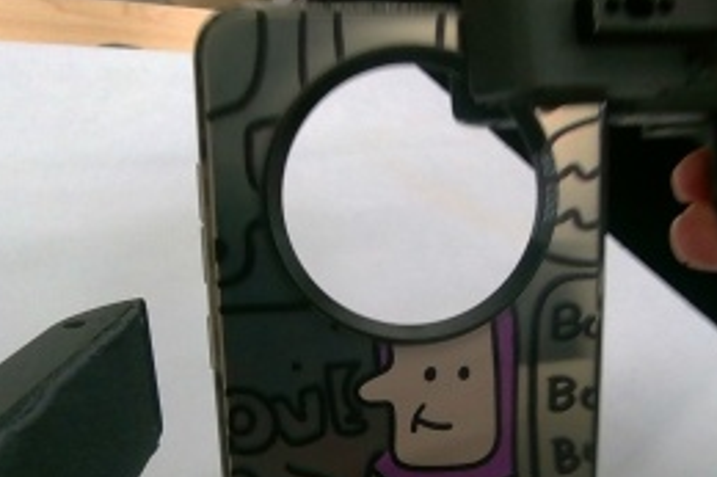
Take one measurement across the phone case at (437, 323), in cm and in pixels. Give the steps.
True size ≈ 6.5 cm
Edges: (210, 323), (599, 323)
Size in pixels = 599 - 210 = 389 px
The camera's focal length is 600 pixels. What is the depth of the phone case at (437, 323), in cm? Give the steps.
Distance = focal length × true size / size in pixels = 600 × 6.5 / 389 = 10.0 cm
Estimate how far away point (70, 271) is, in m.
0.23
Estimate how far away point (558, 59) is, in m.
0.09
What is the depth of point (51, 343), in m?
0.10
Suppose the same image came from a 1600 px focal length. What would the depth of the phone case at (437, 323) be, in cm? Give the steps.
Distance = focal length × true size / size in pixels = 1600 × 6.5 / 389 = 26.7 cm
